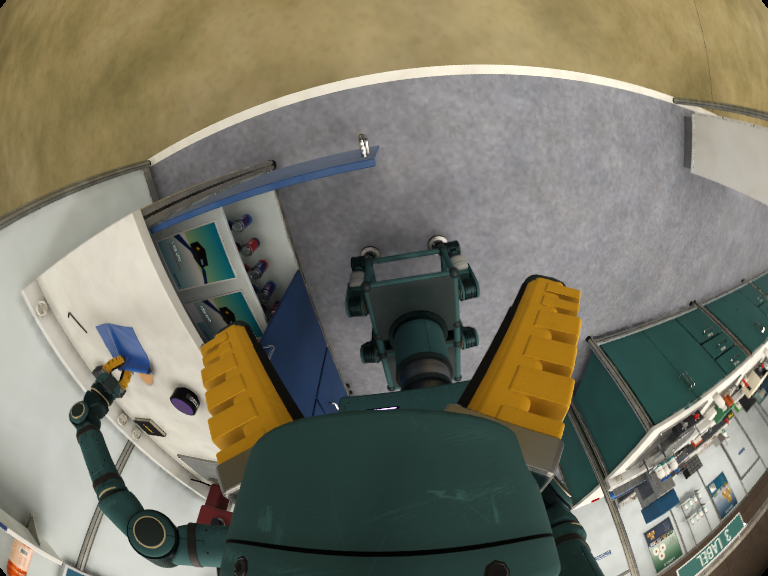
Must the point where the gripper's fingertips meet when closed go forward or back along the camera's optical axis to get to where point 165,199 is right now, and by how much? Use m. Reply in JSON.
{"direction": "forward", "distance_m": 0.351}

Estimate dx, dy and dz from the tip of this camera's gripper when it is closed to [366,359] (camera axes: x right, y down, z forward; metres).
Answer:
(-0.068, 0.258, 0.960)

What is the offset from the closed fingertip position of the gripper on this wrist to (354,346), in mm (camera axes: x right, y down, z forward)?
(-170, 318, 1495)

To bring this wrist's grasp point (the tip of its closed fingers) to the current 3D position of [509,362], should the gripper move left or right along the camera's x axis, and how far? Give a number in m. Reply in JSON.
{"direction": "right", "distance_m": 0.032}

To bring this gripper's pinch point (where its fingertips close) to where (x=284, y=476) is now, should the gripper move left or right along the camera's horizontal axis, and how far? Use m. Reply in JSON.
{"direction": "left", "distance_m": 0.016}

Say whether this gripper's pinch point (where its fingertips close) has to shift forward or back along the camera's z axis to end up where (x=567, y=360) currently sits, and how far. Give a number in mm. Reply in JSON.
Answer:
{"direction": "back", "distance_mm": 55}

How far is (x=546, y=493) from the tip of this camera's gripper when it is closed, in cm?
48.9

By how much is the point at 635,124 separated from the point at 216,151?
2.127 metres

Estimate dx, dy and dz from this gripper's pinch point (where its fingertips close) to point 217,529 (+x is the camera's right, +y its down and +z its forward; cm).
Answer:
(-28.0, 38.8, 18.2)

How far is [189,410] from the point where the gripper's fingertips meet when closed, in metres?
0.729

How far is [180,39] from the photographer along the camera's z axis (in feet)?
2.396

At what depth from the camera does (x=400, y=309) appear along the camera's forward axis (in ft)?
2.895

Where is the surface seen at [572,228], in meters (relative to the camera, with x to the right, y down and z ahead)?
(0.982, -0.310, 1.247)

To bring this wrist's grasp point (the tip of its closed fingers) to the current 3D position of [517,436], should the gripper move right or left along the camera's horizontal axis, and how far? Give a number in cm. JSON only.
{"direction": "right", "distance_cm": 2.6}

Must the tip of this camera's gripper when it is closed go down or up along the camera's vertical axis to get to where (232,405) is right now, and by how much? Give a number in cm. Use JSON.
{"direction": "down", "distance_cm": 1.8}

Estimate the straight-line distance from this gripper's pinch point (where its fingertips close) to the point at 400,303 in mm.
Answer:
757

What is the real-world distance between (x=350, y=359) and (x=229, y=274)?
38.94 inches

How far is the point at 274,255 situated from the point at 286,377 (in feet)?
1.826

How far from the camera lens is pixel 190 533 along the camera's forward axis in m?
0.265

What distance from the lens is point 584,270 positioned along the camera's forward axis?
1369mm
